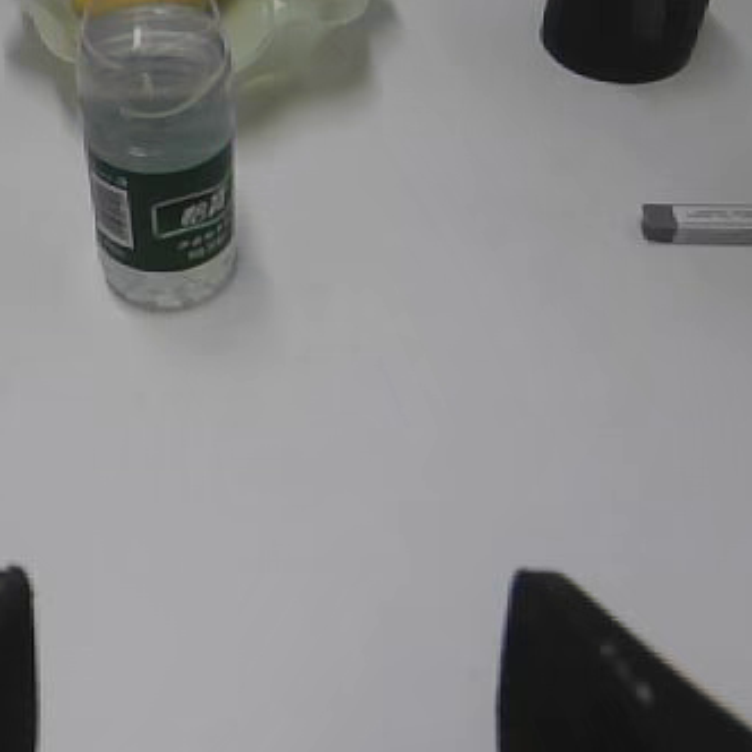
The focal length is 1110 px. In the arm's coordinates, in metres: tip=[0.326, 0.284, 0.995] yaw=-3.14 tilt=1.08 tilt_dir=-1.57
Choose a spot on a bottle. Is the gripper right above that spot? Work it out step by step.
Bottle: at (155, 64)
Spot straight below the gripper: below the image
Offset right in the image ≈ -0.035 m
Offset up in the image ≈ 0.284 m
Image right, in the arm's axes = (cos(yaw), sin(yaw)) = (cos(-3.14), sin(-3.14)) = (-1.000, -0.002)
Image up, in the arm's axes = (-sin(yaw), cos(yaw)) = (0.002, -1.000)
Move = offset right * image right + offset up * image up = -0.035 * (-1.000, -0.002) + 0.284 * (0.002, -1.000) = (0.036, -0.284) m
Target = tip + move = (0.326, 0.284) + (0.036, -0.284) = (0.362, 0.000) m
Distance to move = sqrt(0.036^2 + (-0.284)^2) = 0.286 m
Lined up (within 0.02 m)? 0.286 >= 0.02, so no
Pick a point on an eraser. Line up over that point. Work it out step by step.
Eraser: at (673, 223)
Spot straight below the gripper: below the image
Offset right in the image ≈ 0.187 m
Offset up in the image ≈ 0.315 m
Image right, in the arm's axes = (cos(yaw), sin(yaw)) = (cos(-3.14), sin(-3.14)) = (-1.000, -0.002)
Image up, in the arm's axes = (-sin(yaw), cos(yaw)) = (0.002, -1.000)
Move = offset right * image right + offset up * image up = 0.187 * (-1.000, -0.002) + 0.315 * (0.002, -1.000) = (-0.186, -0.315) m
Target = tip + move = (0.326, 0.284) + (-0.186, -0.315) = (0.140, -0.031) m
Distance to move = sqrt((-0.186)^2 + (-0.315)^2) = 0.366 m
Already lined up (within 0.02 m)? 0.366 >= 0.02, so no
